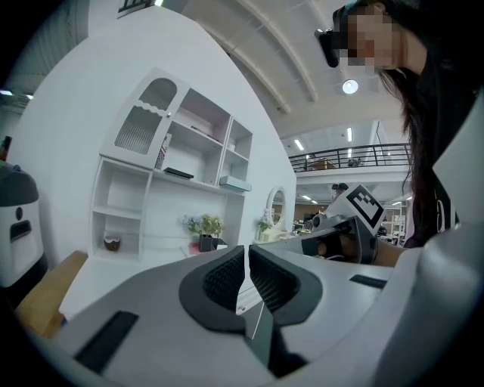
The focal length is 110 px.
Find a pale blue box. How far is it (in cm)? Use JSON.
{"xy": [236, 184], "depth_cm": 80.9}
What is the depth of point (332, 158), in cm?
358.9
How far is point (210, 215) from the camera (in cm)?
101.5
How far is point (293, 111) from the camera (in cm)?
452.3
